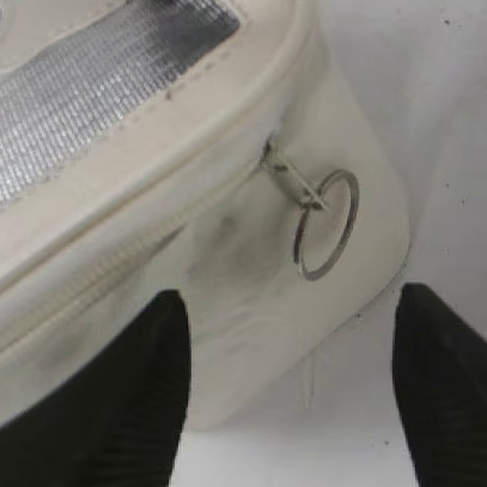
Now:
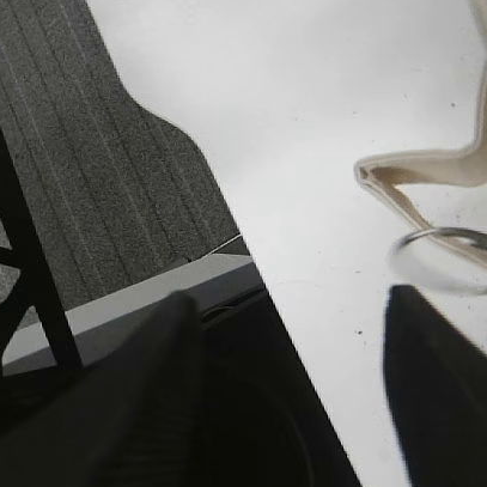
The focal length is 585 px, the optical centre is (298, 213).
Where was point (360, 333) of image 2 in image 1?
out of view
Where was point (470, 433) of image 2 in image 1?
on the gripper
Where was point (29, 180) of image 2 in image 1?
out of view
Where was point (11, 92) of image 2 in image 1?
out of view
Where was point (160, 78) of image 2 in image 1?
out of view
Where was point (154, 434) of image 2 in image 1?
on the gripper
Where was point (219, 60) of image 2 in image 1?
out of view
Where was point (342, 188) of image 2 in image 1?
out of view
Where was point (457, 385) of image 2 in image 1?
on the gripper
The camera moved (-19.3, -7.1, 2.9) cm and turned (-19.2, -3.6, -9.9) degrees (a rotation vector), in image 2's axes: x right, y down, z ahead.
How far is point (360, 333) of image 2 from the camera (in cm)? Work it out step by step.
In image 1: out of view, so can't triangulate
Depth ≈ 25.1 cm
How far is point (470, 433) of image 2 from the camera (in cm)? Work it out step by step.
In image 1: it moves with the camera, so can't triangulate
Depth ≈ 7.3 cm
